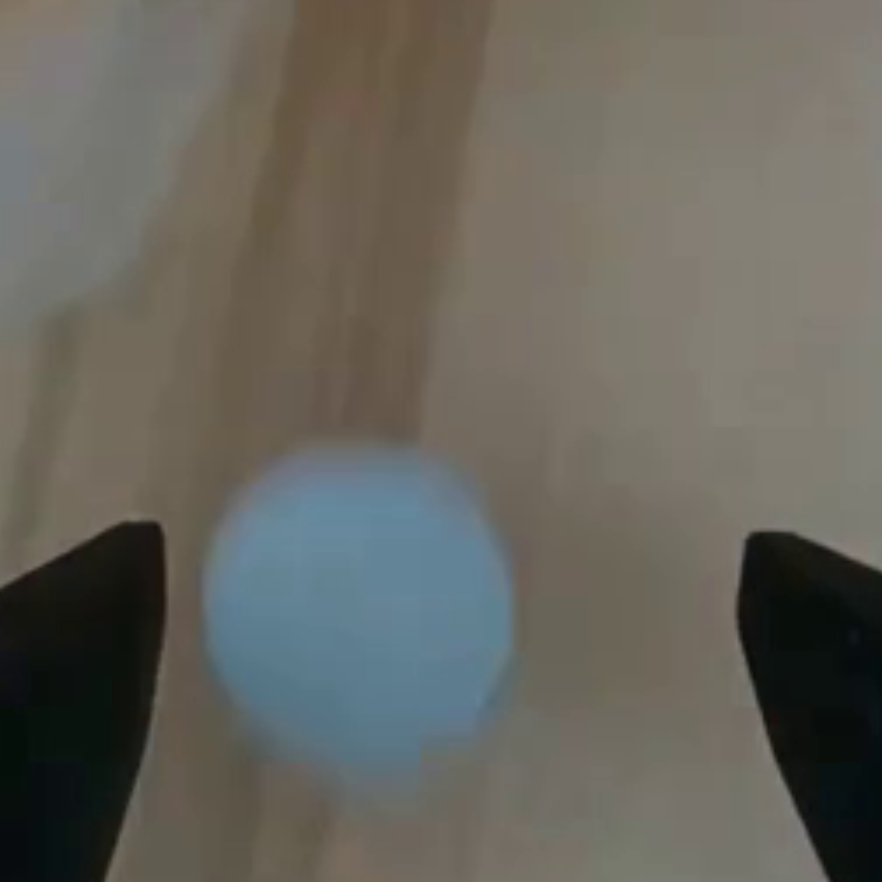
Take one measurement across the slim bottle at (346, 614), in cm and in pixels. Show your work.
Actual span ≈ 2.8 cm
Edges: (203, 622), (514, 605)
Apparent span = √((514 - 203)² + (622 - 605)²) = 311 px
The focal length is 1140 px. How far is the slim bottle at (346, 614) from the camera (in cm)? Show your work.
Depth = focal length × actual span / apparent span = 1140 × 2.8 / 311 = 10.3 cm
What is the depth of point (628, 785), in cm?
15.8
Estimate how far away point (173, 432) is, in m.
0.163
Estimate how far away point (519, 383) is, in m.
0.163
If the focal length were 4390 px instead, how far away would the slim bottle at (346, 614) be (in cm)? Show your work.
Depth = focal length × actual span / apparent span = 4390 × 2.8 / 311 = 39.5 cm
